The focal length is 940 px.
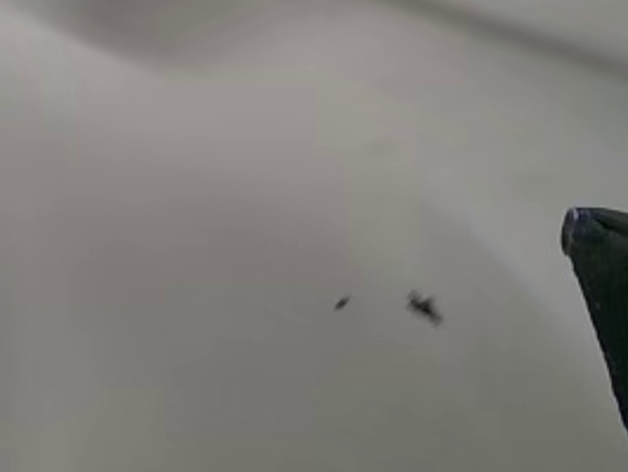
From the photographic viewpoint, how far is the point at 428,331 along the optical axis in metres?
0.16

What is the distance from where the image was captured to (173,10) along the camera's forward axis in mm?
228

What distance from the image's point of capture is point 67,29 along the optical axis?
0.712 ft

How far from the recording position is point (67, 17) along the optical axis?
0.22 metres
